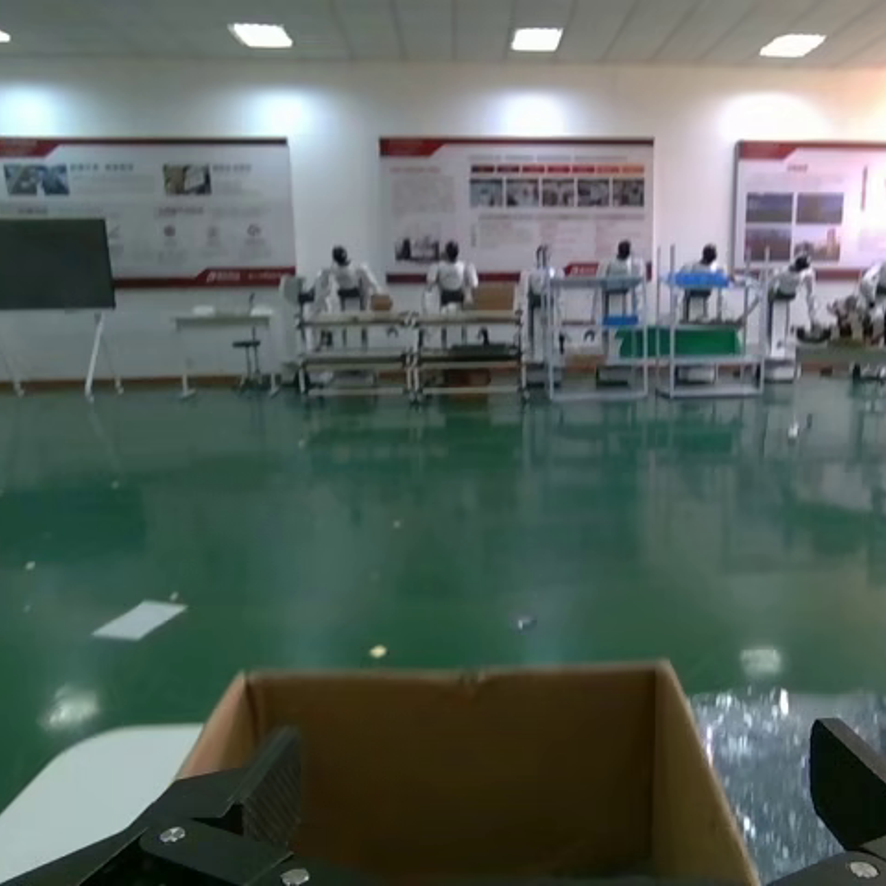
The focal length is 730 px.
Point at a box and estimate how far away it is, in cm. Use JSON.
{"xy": [486, 774], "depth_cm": 42.3}
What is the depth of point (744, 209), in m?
7.733
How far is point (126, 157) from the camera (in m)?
7.351
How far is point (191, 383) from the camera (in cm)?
771.5
